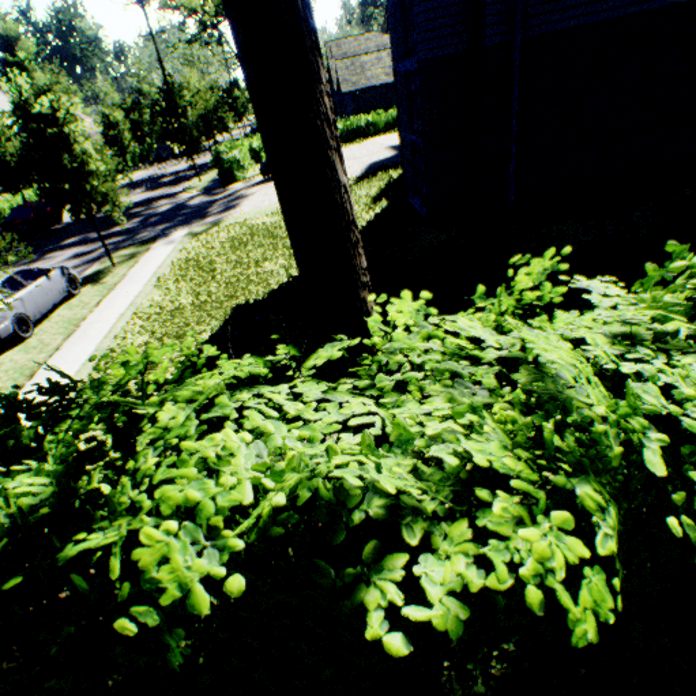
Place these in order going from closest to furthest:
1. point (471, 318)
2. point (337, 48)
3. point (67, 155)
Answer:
point (471, 318)
point (67, 155)
point (337, 48)

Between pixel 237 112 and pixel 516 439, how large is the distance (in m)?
65.4

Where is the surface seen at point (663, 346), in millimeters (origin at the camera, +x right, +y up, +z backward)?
(1722, -1, -2448)

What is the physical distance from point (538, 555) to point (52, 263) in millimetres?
23351

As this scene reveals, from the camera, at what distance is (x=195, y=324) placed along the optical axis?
1090cm

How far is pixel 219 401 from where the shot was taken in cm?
214

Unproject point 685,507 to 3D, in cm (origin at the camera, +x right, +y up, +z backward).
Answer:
(153, -73, -199)

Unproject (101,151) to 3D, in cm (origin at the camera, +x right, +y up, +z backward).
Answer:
(-872, 688, -1553)

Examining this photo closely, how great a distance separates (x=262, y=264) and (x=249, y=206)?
907 centimetres

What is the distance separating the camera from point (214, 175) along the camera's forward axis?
1363 inches

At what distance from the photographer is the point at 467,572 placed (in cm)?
161

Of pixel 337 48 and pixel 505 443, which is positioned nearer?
pixel 505 443

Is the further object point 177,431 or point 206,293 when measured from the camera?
point 206,293

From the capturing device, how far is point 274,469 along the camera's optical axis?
1927 millimetres

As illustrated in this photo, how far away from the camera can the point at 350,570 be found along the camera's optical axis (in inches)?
70.4

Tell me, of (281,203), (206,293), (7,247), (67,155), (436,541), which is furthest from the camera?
(67,155)

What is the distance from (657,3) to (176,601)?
13.1m

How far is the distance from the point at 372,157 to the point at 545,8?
14367 mm

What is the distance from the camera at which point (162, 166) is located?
4918 cm

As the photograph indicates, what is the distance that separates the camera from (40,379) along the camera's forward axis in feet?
32.3

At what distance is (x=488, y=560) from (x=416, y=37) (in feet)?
38.3

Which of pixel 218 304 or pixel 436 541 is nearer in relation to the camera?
pixel 436 541

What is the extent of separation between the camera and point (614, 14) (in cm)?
951
